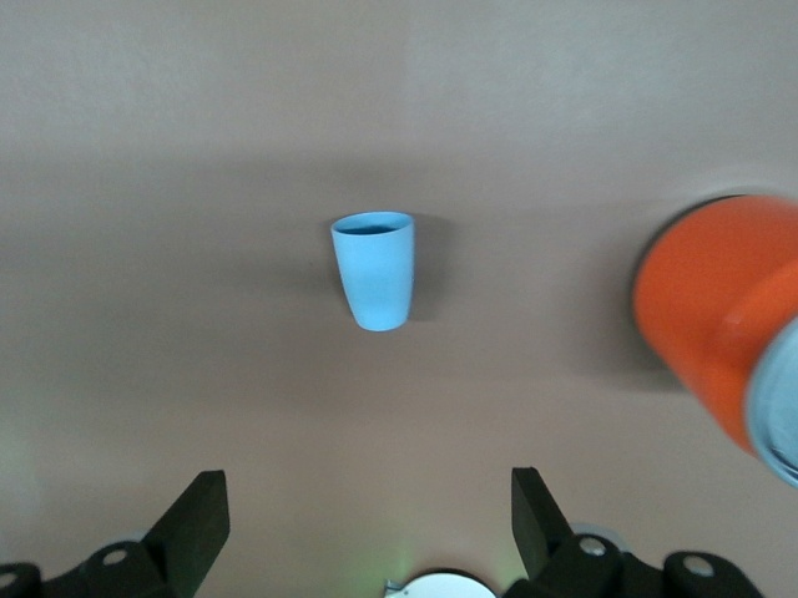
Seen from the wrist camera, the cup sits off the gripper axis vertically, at 5.7 centimetres up.
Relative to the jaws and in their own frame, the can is 23.7 centimetres to the right, 2.9 centimetres up and 19.4 centimetres forward.
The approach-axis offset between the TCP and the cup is 28.5 centimetres.
